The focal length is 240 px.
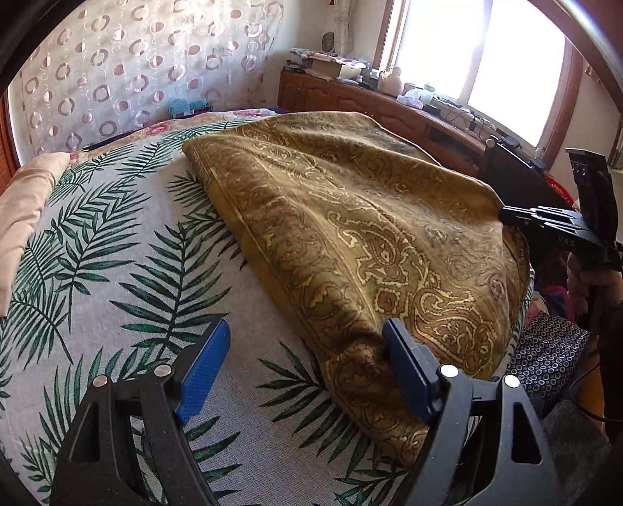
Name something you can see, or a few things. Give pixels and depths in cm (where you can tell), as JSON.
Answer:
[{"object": "dark patterned cloth", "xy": [545, 350]}, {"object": "beige pillow", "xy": [23, 210]}, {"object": "palm-leaf bedspread", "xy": [117, 253], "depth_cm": 13.5}, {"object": "golden-brown paisley cloth", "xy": [351, 218], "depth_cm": 17.0}]

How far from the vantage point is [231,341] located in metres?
0.117

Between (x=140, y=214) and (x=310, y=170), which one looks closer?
(x=140, y=214)

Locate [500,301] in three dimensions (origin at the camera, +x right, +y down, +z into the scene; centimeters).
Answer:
(13.9, 2.8, 12.7)

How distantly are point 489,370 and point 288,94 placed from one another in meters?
2.229

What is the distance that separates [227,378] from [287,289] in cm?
5.7

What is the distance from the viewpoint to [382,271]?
14.4 centimetres

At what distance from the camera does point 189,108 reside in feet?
4.489

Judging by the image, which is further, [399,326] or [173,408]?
[399,326]

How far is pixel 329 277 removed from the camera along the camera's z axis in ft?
0.413

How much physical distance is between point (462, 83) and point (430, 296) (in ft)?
5.708

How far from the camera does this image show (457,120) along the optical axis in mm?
1054

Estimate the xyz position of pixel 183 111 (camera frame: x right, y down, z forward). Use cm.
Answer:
(-89.9, -111.0, 134.8)

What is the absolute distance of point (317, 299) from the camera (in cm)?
12.0

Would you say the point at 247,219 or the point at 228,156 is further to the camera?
the point at 228,156

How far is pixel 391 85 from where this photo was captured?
1.214 metres

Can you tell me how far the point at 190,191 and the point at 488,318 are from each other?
25.3cm

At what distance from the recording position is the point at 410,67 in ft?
3.938
